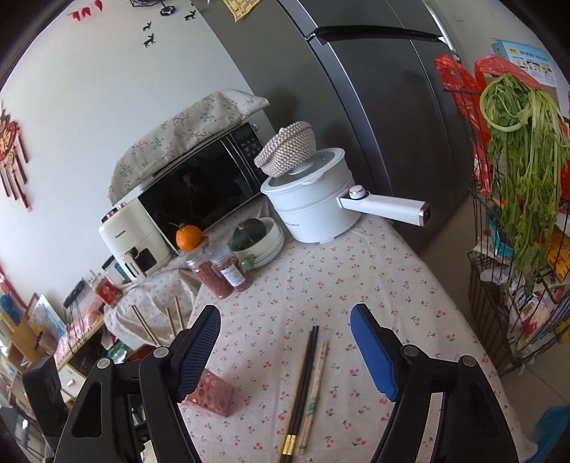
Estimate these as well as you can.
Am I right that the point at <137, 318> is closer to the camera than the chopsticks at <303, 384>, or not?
No
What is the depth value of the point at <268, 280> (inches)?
About 21.3 in
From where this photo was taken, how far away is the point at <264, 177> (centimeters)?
About 71.4 cm
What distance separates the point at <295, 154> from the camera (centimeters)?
About 46.5 cm
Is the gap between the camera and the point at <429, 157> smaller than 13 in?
No
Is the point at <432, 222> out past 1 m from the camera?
No
